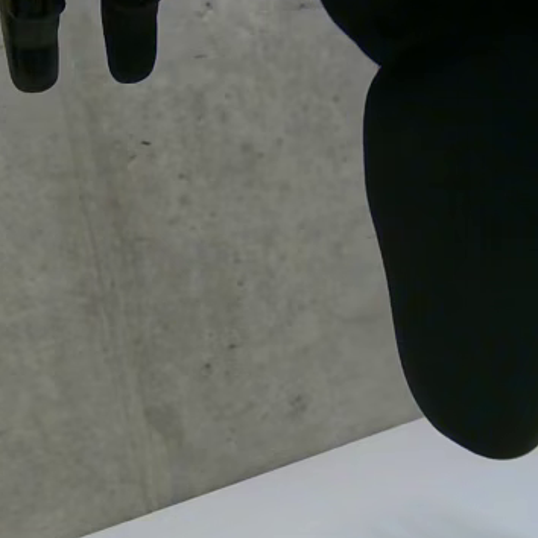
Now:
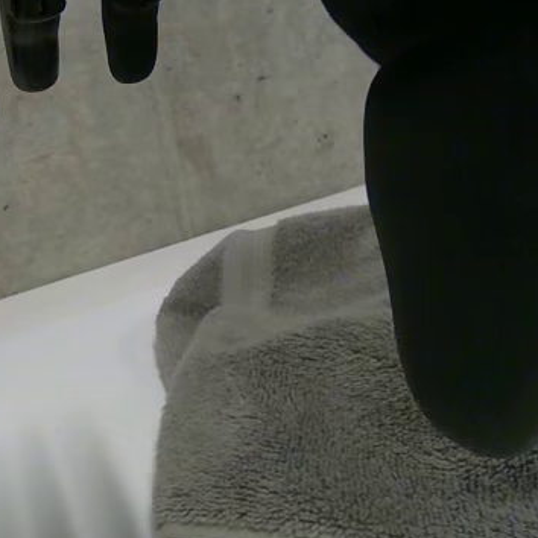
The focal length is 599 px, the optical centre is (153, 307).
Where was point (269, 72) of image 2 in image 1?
[240, 340]
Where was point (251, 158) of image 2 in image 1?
[221, 425]
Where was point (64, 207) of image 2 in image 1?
[21, 482]
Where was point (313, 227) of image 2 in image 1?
out of view
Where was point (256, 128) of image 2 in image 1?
[226, 395]
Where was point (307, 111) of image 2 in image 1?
[279, 376]
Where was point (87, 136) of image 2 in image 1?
[50, 409]
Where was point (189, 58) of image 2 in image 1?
[158, 330]
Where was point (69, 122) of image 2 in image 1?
[32, 396]
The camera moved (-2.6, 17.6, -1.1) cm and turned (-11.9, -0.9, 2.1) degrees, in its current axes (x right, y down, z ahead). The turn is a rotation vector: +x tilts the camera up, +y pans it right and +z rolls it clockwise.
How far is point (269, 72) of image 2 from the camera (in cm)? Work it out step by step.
Match in image 1: (240, 340)
Lens distortion: small
Without the rotation = (240, 340) rotated by (11.9, 0.9, -2.1) degrees = (250, 211)
Parallax in y = 211 - 72 = 139 px
Pixels from centre = 211 - 307 = -96 px
Depth = (focal length * move down - pixels from centre * move ahead) / parallax = (599 * 17.6 - (-96) * (-1.1)) / 139 = (10542.4 - 105.6) / 139 = 10436.8 / 139 = 75.1 cm
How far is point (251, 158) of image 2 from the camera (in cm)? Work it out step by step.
Match in image 1: (221, 425)
Lens distortion: small
Without the rotation = (221, 425) rotated by (11.9, 0.9, -2.1) degrees = (231, 297)
Parallax in y = 297 - 158 = 139 px
Pixels from centre = 297 - 307 = -10 px
Depth = (focal length * move down - pixels from centre * move ahead) / parallax = (599 * 17.6 - (-10) * (-1.1)) / 139 = (10542.4 - 11) / 139 = 10531.4 / 139 = 75.8 cm
